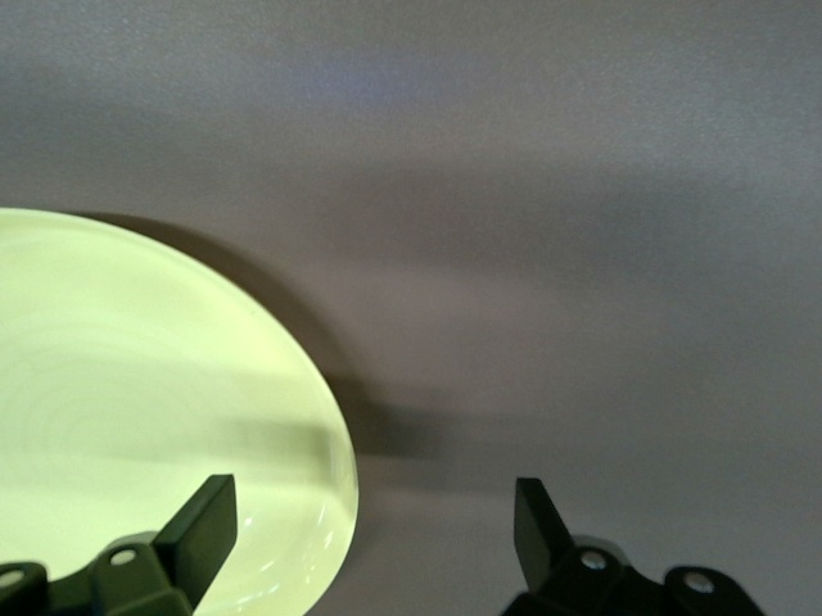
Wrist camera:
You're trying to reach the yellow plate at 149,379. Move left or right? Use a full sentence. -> Horizontally, the yellow plate at 149,379 is offset from the gripper to the left.
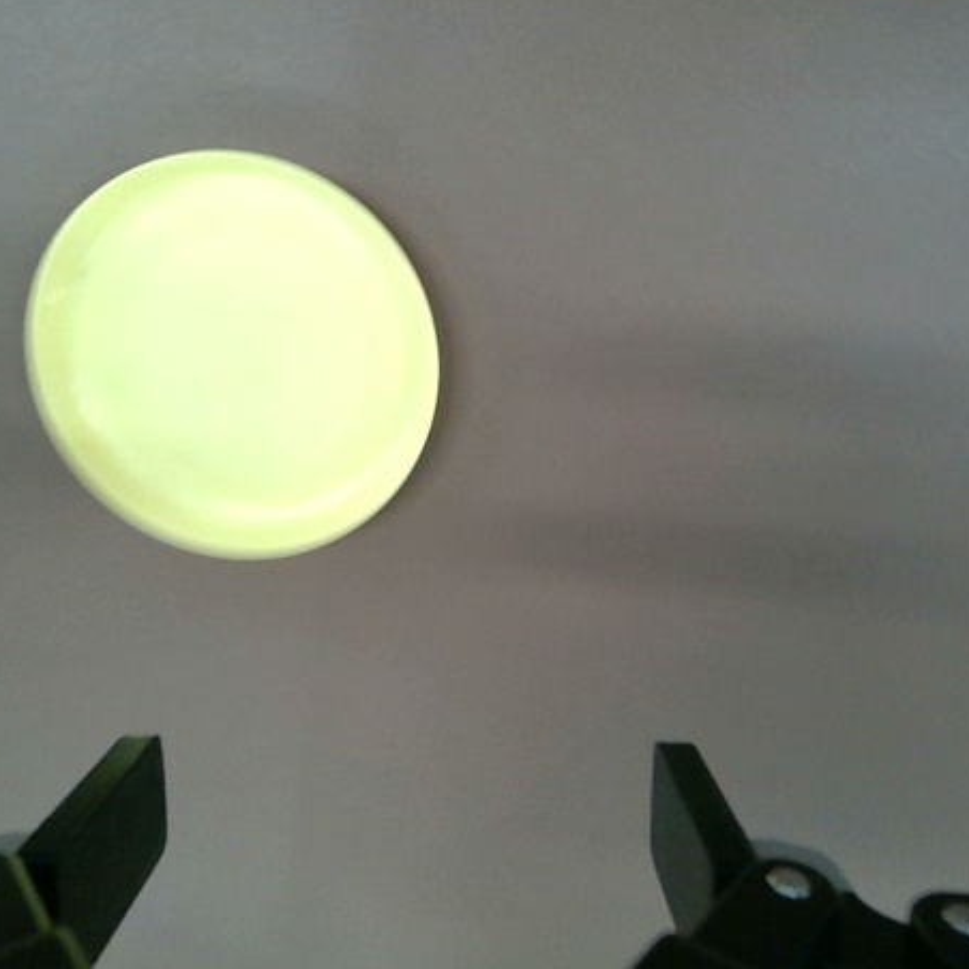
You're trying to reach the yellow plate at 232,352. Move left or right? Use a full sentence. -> Horizontally, the yellow plate at 232,352 is offset from the gripper to the left.
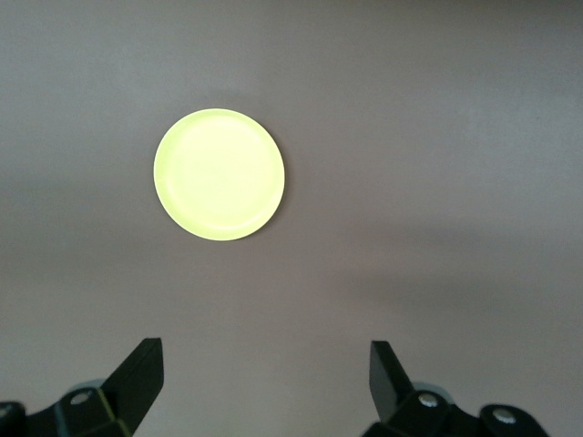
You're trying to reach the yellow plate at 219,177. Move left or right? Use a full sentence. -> Horizontally, the yellow plate at 219,177 is offset from the gripper to the left.
